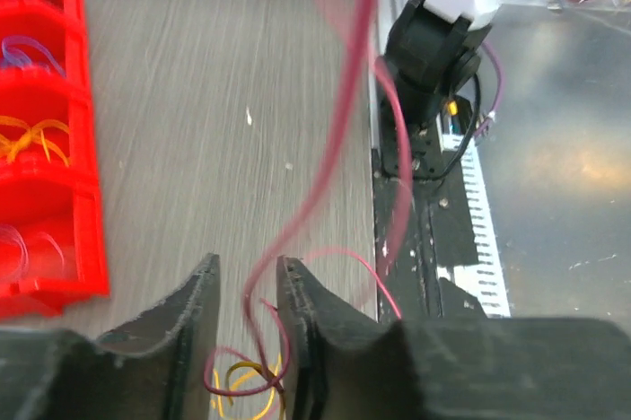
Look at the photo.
Query: Does the red plastic four-compartment bin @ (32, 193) lie left or right of the jaws?
Result: Pretty sure it's left.
Query: Along the gripper's axis, how far is the red plastic four-compartment bin ahead of the jaws?
Result: 17.1 centimetres in the pointing direction.
